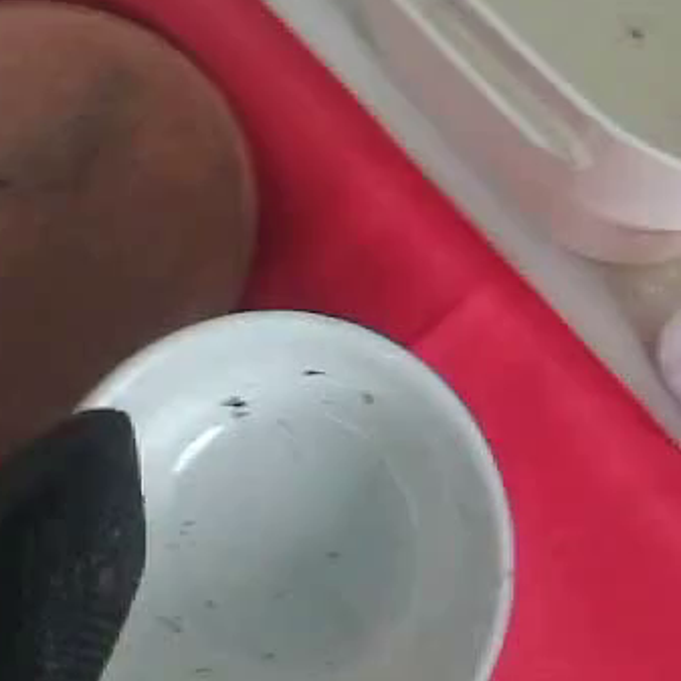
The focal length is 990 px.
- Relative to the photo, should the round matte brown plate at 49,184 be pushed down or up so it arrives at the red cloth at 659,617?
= down
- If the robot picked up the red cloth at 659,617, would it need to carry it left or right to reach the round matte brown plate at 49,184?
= left
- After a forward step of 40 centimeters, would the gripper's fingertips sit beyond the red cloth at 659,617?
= yes
